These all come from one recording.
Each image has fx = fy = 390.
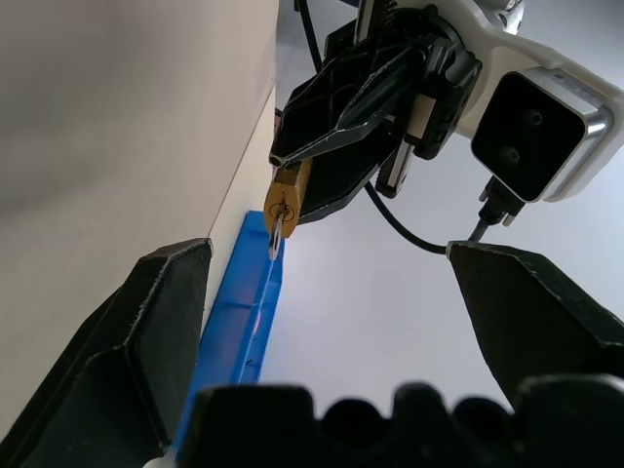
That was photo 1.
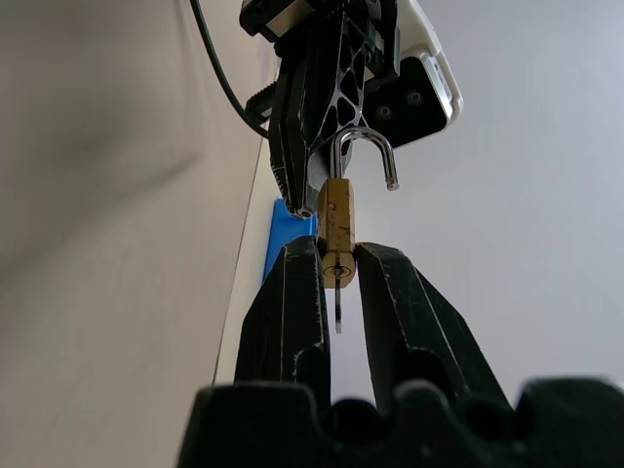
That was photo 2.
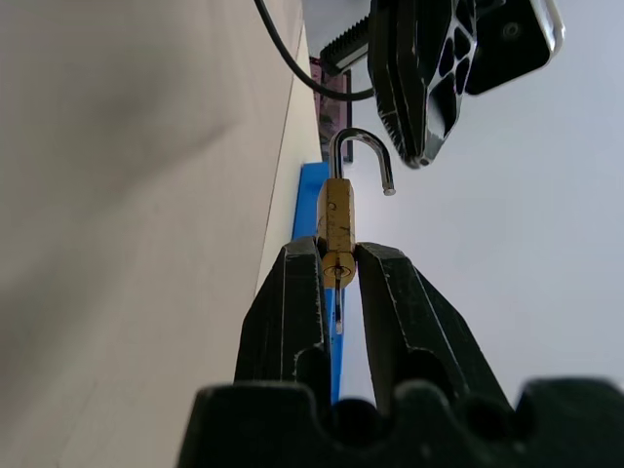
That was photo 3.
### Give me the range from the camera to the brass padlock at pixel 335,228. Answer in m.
Estimated at 0.109m.

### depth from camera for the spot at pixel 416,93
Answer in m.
Around 0.108m.

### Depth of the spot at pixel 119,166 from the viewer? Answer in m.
Approximately 0.151m.

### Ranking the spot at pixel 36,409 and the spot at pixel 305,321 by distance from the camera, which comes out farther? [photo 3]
Probably the spot at pixel 36,409.

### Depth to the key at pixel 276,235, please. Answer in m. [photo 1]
0.118m, roughly.

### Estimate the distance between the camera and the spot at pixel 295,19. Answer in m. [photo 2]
0.144m from the camera.

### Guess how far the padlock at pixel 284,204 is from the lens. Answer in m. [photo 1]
Estimated at 0.112m.

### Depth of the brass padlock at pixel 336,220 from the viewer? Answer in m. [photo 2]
It's roughly 0.111m from the lens.

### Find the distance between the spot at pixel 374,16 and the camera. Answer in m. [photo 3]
About 0.121m from the camera.

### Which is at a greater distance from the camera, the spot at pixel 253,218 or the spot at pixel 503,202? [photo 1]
The spot at pixel 253,218 is more distant.

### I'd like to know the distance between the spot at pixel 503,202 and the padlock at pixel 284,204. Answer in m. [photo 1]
Estimated: 0.113m.

